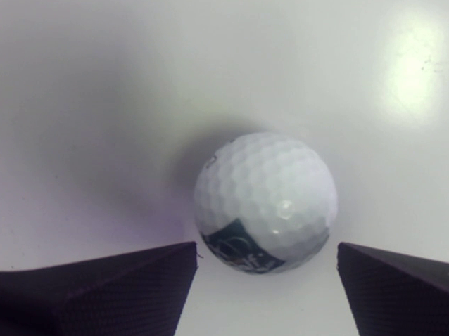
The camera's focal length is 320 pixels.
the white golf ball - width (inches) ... 2
